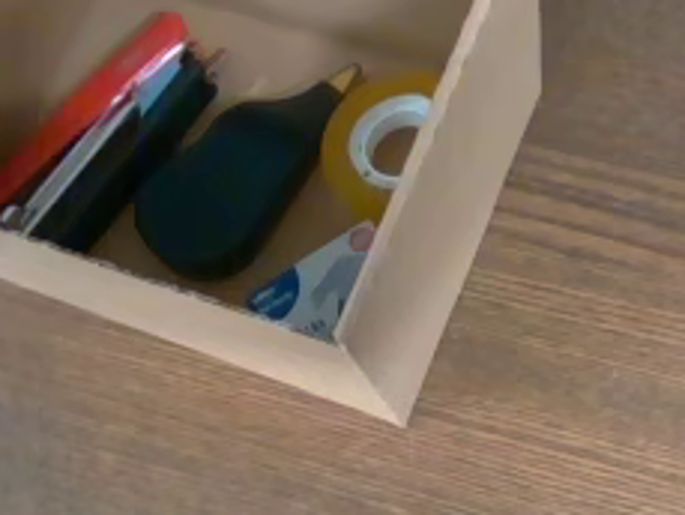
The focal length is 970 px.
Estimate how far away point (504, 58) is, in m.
0.286
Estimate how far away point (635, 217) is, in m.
0.339
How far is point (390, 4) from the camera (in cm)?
33.4
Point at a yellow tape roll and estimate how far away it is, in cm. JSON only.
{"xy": [384, 109], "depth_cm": 34.1}
